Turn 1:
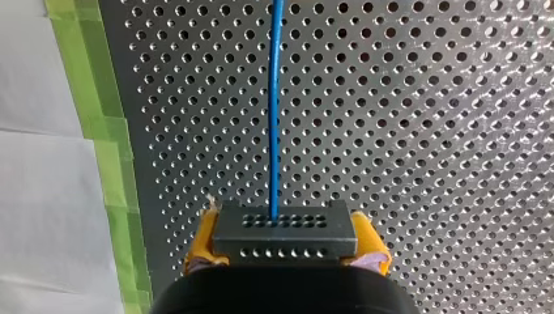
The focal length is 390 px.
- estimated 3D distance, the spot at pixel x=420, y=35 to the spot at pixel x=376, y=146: 0.105 m.
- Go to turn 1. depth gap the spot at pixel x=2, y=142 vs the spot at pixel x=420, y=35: 0.104 m.
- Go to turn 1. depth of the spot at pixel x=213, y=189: 0.424 m.
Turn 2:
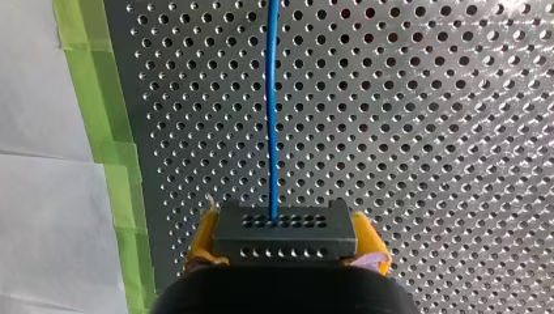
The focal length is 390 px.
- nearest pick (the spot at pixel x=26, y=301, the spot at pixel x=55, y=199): The spot at pixel x=55, y=199.
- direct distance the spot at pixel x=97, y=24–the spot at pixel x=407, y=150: 0.312 m.
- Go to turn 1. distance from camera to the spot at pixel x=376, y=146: 0.380 m.
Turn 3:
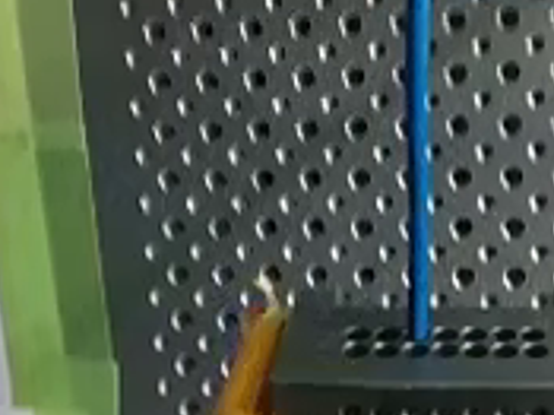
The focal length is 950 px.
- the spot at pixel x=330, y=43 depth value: 0.366 m.
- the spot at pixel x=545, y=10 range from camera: 0.337 m.
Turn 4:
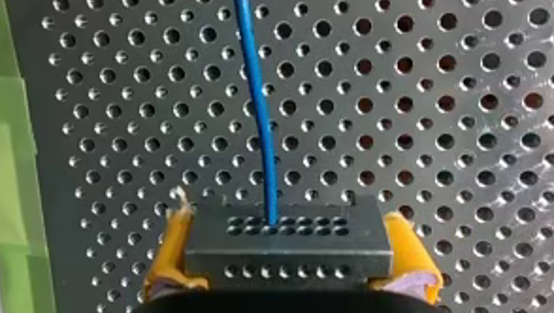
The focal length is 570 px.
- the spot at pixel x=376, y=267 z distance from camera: 0.109 m.
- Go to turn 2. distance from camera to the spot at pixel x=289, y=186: 0.409 m.
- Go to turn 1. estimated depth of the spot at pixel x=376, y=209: 0.411 m.
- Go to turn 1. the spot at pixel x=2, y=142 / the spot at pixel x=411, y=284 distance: 0.484 m.
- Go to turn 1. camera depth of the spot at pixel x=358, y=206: 0.412 m.
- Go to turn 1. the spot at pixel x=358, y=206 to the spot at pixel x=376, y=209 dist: 0.019 m.
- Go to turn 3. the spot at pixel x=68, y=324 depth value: 0.430 m.
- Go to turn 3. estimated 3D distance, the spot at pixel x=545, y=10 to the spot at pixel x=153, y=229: 0.182 m.
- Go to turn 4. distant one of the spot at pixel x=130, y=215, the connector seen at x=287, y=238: The spot at pixel x=130, y=215.
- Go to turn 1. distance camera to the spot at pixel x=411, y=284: 0.450 m.
